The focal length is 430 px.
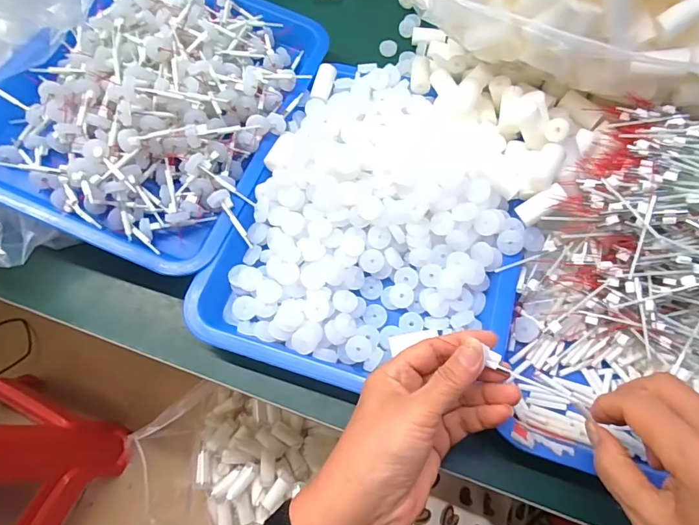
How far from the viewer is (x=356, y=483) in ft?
0.771

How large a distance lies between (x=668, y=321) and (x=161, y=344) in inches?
16.33

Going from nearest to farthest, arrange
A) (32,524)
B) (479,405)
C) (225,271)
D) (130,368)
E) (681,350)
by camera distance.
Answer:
1. (479,405)
2. (681,350)
3. (225,271)
4. (32,524)
5. (130,368)

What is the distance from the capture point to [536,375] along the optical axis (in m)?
0.348

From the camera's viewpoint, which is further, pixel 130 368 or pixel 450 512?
pixel 130 368

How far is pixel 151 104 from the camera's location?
0.392 meters

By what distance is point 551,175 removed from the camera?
0.355 metres

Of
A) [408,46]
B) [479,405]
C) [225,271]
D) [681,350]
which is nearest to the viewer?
[479,405]

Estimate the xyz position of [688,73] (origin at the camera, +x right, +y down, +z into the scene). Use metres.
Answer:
(0.279, -0.155, 0.349)

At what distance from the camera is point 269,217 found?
1.304 ft

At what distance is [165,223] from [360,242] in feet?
0.584

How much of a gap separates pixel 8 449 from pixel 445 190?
0.901 metres

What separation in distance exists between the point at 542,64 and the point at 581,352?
249mm

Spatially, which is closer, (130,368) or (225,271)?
(225,271)

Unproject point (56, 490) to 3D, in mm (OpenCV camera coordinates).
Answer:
(-578, 450, 874)

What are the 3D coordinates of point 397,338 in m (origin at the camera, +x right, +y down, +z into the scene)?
(0.040, 0.062, 0.358)

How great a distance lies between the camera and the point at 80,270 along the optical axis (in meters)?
0.426

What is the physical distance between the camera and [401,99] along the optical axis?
0.439m

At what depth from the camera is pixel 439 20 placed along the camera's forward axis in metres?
0.357

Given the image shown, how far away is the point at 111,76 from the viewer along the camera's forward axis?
39.7cm

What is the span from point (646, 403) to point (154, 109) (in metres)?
0.434

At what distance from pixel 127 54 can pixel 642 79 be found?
455mm

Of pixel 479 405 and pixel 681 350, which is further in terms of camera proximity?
pixel 681 350
